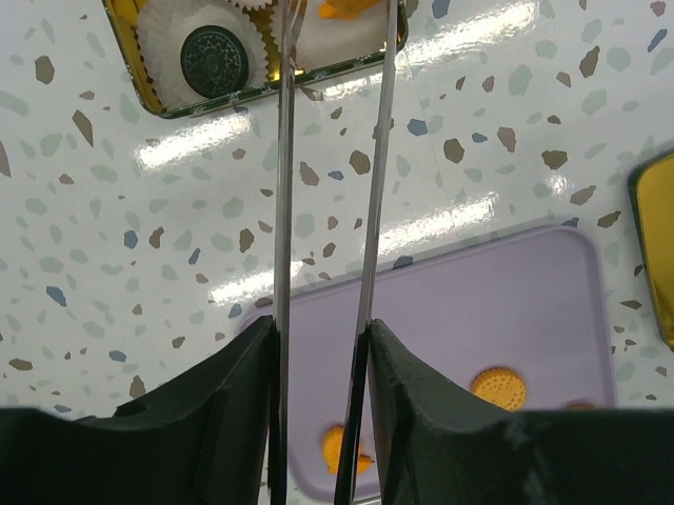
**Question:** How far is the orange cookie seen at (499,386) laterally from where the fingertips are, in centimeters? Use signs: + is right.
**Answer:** 14.6

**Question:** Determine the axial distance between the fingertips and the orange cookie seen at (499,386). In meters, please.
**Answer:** 0.072

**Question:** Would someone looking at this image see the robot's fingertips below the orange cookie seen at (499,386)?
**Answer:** no

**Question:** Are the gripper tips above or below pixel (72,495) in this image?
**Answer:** above

